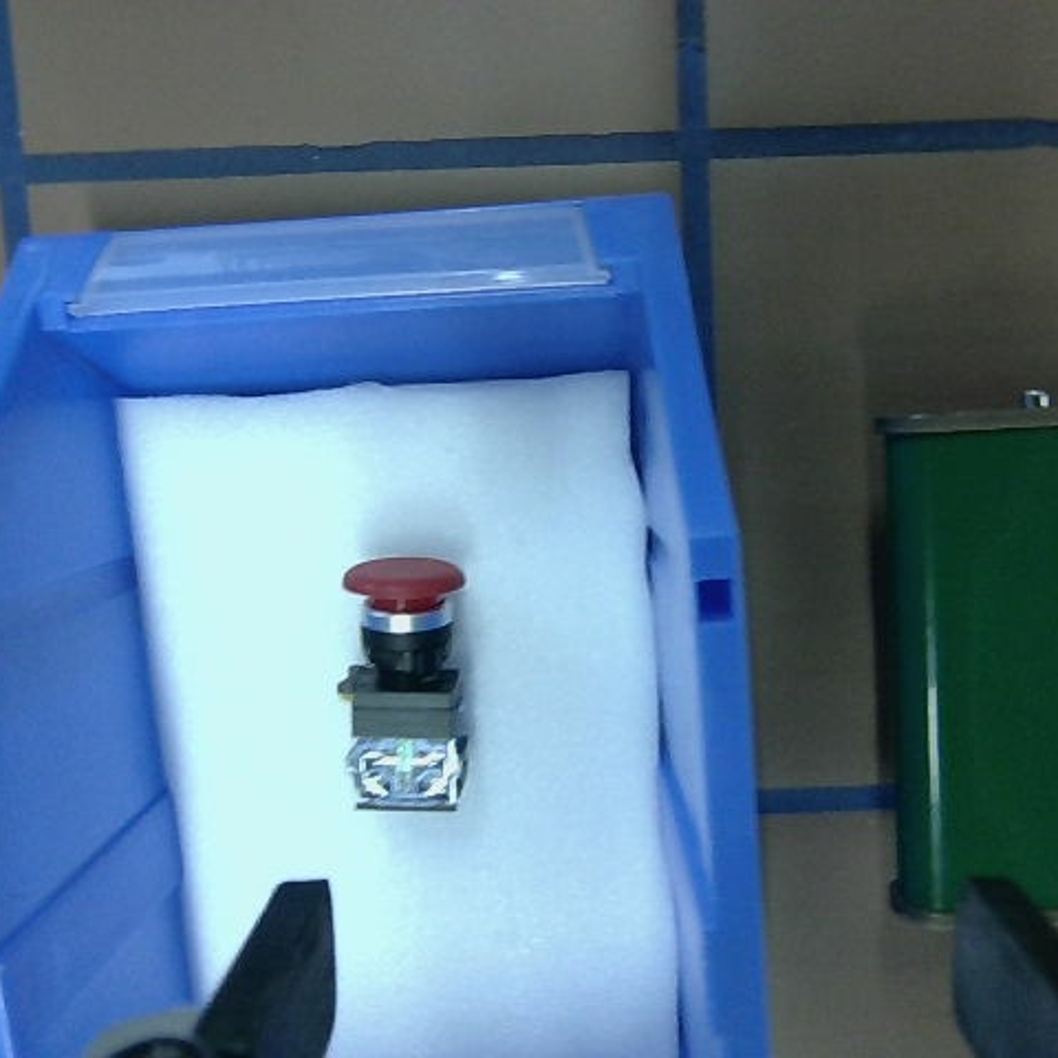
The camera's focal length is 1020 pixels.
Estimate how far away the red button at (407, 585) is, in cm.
31.4
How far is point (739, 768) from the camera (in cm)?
24.0
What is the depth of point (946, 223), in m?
0.358
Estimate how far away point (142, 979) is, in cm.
32.6
